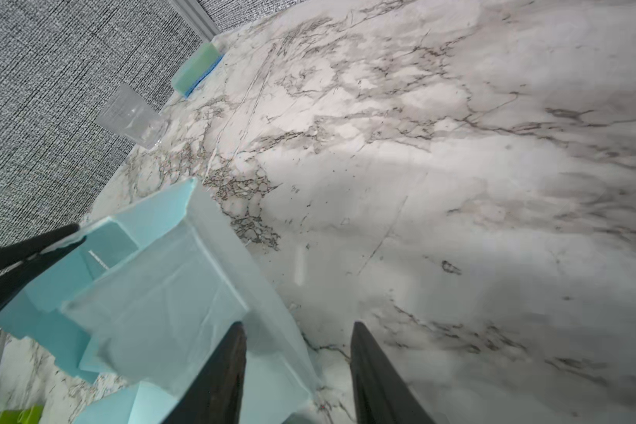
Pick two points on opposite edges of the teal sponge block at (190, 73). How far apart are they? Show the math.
Real size ≈ 11.1 cm
Endpoints: (175, 90), (215, 47)
Size in the image = sqrt((215 - 175)^2 + (90 - 47)^2) = 59 px
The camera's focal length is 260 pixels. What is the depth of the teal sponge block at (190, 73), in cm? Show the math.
Distance from the camera = focal length * real size / size in the image = 260 * 11.1 / 59 = 48.9 cm
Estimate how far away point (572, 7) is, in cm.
15.2
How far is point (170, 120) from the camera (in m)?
0.519
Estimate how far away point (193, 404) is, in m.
0.060
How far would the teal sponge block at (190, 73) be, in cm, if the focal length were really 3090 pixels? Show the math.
Distance from the camera = focal length * real size / size in the image = 3090 * 11.1 / 59 = 581.3 cm
